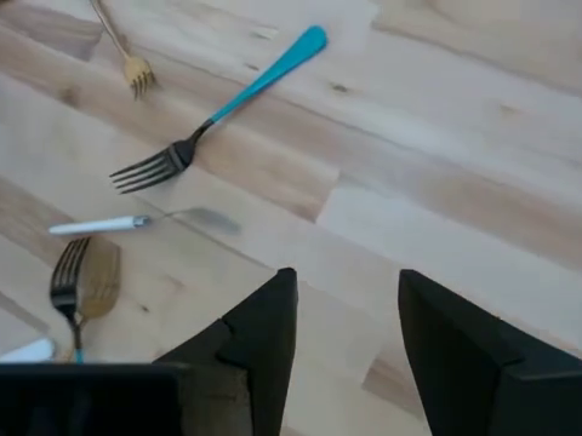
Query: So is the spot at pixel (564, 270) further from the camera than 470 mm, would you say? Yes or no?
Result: no
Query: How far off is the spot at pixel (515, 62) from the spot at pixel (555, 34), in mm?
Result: about 32 mm
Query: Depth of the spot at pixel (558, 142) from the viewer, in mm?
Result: about 253 mm
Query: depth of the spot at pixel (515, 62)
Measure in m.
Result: about 0.268 m
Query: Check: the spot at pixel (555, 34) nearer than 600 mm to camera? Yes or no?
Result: yes
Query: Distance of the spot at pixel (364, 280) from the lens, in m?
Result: about 0.278 m
